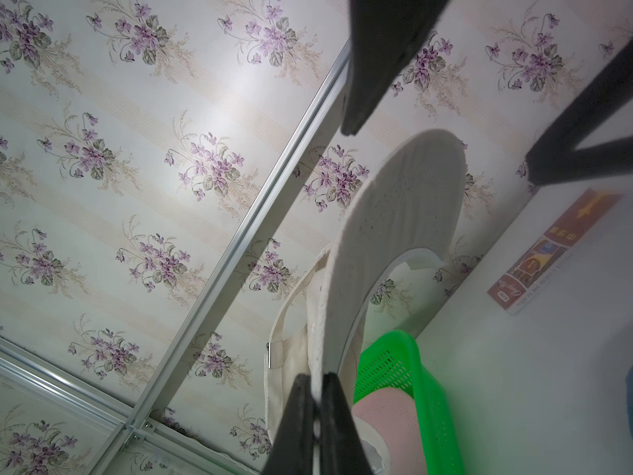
- In this picture, how far from the camera is the spot at pixel <332, 181>?
- 0.499 m.
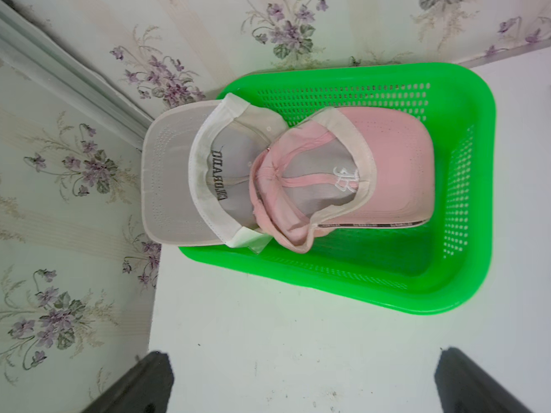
- In this picture, how far from the camera is the spot at pixel <464, 38>?
- 0.388 m.
